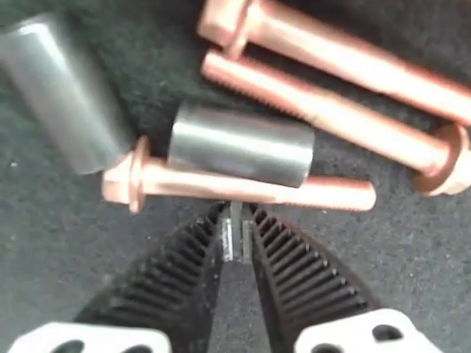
distance from camera to the bolt @ x=240, y=188?
Options: 12.0 centimetres | 25.9 centimetres
Answer:
12.0 centimetres
Between the bolt @ x=240, y=188 and the sleeve @ x=241, y=145, what's the distance (centimeters)?
Answer:
1.6 centimetres
Tell me the width of the sleeve @ x=241, y=145 in the real world. Use centimeters.
Answer:
1.8 centimetres
How long is the sleeve @ x=241, y=145, measured along its longest visible side?
Options: 2.1 centimetres | 3.9 centimetres
Answer:
3.9 centimetres
From this vantage point, how far off is the sleeve @ x=241, y=145?
Options: 5.7 centimetres | 3.0 centimetres | 1.5 centimetres | 11.0 centimetres
Answer:
11.0 centimetres
